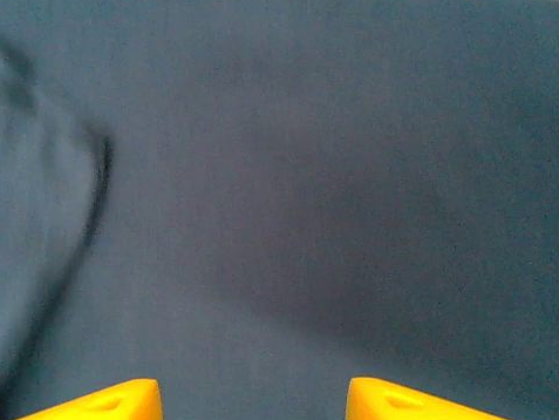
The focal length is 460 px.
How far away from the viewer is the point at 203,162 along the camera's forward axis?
0.479 feet

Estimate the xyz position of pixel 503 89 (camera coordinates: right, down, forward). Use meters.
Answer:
(0.061, -0.033, 0.131)

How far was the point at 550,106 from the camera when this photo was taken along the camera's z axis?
0.128m

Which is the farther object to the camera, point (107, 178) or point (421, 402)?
point (107, 178)

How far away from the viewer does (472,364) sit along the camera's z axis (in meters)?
0.126

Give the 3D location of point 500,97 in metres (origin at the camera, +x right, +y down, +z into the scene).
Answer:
(0.060, -0.030, 0.131)

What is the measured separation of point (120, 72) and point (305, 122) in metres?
0.067

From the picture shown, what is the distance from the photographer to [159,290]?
0.145 m

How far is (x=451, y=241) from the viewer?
0.427ft

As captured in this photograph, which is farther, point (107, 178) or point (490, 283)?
point (107, 178)

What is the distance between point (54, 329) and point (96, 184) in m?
0.052

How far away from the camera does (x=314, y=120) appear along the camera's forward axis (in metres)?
0.140

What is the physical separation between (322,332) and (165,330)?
5.0cm

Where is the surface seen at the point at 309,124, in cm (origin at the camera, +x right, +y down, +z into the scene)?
(0.9, -2.5, 14.0)

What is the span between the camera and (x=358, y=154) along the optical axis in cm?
13.7

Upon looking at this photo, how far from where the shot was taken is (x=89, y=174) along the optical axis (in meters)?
0.154

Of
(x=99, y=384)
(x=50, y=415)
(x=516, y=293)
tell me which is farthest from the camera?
(x=99, y=384)

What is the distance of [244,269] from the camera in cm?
14.1

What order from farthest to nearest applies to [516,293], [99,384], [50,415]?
[99,384], [516,293], [50,415]

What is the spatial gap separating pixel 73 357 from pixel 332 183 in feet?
0.340

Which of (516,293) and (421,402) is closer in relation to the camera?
(421,402)

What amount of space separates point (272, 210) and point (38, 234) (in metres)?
0.085

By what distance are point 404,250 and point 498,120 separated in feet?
0.142
